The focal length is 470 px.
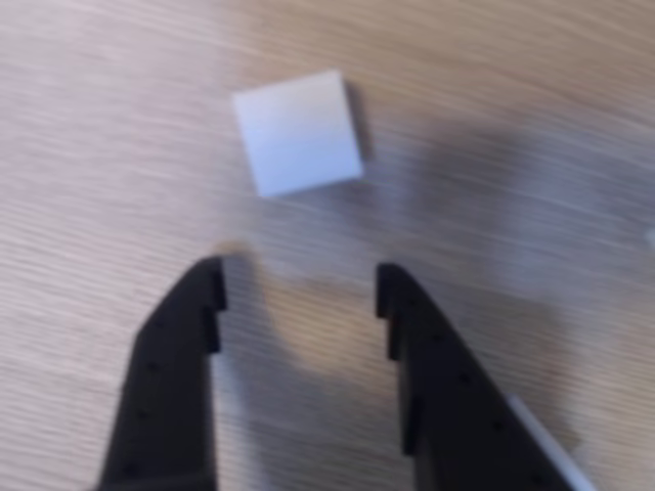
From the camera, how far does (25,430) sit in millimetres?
117

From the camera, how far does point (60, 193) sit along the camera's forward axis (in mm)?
113

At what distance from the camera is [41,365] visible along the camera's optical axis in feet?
0.387

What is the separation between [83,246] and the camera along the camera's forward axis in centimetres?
11.7

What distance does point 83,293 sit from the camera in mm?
119

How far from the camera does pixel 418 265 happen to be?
13.0cm

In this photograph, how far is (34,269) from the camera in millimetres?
115

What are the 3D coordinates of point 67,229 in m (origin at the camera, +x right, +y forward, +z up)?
(-0.070, 0.115, 0.001)

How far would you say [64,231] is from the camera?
115mm

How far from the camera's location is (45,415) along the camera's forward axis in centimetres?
11.9
